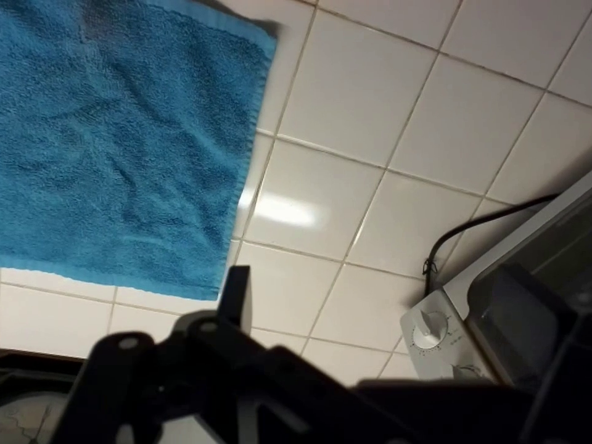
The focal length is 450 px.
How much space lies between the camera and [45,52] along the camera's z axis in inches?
13.81

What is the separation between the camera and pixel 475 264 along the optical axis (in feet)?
1.514

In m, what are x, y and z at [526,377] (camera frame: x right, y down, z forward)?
(0.185, 0.125, 0.366)

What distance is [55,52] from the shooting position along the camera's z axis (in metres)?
0.352

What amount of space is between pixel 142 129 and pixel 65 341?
0.273m

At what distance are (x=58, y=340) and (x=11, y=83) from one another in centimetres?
28.4

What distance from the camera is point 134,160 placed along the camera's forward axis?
0.397 metres

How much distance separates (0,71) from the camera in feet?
1.161

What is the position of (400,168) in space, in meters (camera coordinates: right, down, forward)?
(0.099, -0.051, 0.433)

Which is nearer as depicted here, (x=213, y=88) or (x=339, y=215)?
(x=213, y=88)

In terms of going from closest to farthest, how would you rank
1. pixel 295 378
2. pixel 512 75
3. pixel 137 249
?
pixel 295 378 → pixel 512 75 → pixel 137 249

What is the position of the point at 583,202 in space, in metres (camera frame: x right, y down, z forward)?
(0.261, -0.018, 0.418)

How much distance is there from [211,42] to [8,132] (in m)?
0.187

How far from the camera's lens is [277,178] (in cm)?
42.5

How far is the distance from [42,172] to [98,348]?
0.347 m

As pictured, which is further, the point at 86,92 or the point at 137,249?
the point at 137,249

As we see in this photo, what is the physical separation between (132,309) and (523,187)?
423 millimetres

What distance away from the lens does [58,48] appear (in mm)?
350

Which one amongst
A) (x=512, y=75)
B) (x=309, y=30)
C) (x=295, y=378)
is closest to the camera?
(x=295, y=378)

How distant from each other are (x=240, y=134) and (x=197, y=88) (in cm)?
5.3

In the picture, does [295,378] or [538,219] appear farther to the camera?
[538,219]

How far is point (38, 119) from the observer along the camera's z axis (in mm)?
374

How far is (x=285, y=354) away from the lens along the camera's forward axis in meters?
0.097
